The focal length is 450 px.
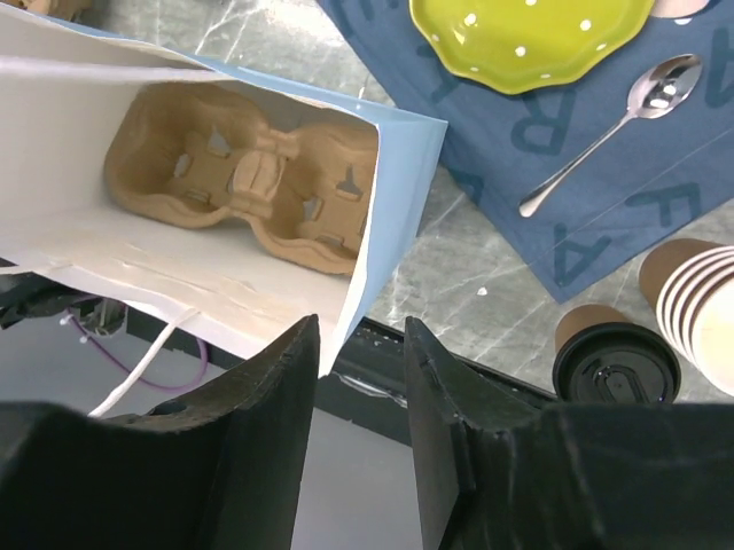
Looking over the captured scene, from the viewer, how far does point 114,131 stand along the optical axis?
0.309 meters

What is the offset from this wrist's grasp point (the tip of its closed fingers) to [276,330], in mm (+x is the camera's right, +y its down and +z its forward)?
(-43, 10, 72)

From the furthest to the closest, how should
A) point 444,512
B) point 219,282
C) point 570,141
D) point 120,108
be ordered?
point 570,141
point 120,108
point 219,282
point 444,512

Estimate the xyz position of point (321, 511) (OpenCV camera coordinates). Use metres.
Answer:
(-0.067, 0.299, 0.559)

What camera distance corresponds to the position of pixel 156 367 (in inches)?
21.78

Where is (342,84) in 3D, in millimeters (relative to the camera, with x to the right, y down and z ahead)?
(-31, -174, 415)

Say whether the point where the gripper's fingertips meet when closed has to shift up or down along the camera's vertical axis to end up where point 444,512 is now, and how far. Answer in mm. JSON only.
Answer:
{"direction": "down", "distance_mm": 17}

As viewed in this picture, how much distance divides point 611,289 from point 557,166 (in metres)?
0.125

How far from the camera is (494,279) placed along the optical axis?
0.434 m

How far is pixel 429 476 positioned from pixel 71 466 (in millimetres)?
62

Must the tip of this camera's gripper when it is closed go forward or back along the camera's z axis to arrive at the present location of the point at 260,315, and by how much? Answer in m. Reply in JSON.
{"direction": "forward", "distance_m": 0.080}

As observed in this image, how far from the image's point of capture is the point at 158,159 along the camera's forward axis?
33.7cm

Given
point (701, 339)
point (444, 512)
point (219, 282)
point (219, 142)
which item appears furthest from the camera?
point (219, 142)

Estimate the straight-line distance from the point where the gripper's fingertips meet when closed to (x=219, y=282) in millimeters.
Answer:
129

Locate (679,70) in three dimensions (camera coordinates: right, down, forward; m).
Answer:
(0.231, -0.154, 0.339)

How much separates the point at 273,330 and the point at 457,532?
0.165m

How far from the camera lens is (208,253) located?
27.9 cm

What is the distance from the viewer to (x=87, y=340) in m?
0.565

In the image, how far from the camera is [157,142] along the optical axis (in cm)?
33.3

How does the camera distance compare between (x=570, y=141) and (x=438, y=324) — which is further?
(x=438, y=324)

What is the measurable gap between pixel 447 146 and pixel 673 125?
0.599 feet

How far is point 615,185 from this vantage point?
0.384m

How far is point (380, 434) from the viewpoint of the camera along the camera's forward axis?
0.506 m

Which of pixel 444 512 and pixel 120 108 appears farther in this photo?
pixel 120 108

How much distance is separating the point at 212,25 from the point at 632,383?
0.480 meters

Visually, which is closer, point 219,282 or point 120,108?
point 219,282

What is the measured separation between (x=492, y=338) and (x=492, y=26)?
0.923 ft
